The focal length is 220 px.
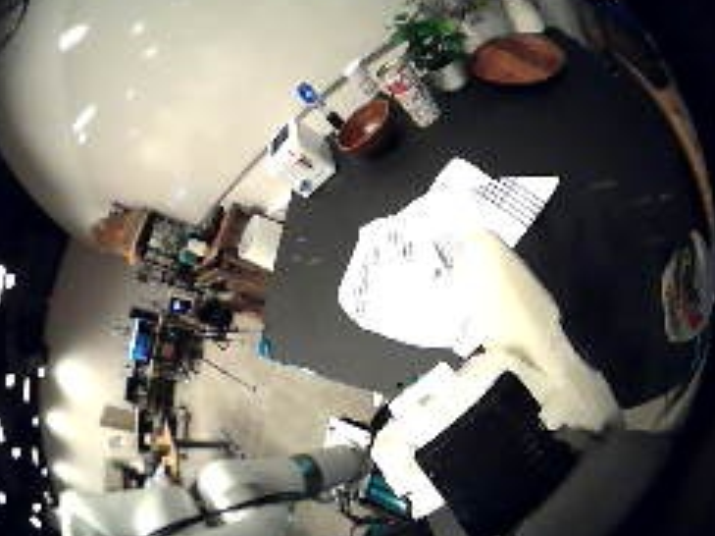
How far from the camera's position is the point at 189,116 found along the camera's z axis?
2.393 feet

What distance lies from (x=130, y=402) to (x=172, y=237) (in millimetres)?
5444

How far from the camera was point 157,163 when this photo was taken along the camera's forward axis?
0.991 m

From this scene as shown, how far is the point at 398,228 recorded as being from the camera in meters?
0.425

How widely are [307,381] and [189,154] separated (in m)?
1.765

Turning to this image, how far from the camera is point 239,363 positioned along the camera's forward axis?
2.274 m

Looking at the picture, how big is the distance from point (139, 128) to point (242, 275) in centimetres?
117.5

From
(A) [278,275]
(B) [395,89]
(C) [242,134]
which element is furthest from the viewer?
(C) [242,134]

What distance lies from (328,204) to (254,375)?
210.8 cm

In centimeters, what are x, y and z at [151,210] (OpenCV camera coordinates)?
(-200.4, -57.7, 155.9)

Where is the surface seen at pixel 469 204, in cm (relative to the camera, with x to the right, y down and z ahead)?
(19.4, -10.4, 36.1)

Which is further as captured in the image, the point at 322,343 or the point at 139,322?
the point at 139,322

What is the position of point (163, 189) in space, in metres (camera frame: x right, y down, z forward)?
(-1.507, -0.631, 1.271)

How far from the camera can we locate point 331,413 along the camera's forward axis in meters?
1.331

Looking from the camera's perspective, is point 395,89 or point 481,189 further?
point 395,89

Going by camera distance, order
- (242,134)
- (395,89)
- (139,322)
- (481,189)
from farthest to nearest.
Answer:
1. (139,322)
2. (242,134)
3. (395,89)
4. (481,189)

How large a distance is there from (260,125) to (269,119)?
0.062m

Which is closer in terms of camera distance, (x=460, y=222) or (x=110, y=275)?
(x=460, y=222)

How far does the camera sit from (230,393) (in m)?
2.204

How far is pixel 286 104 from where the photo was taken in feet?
2.487

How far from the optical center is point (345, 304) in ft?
1.585

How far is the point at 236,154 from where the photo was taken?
101.1 cm

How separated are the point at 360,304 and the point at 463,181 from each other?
1.009 ft
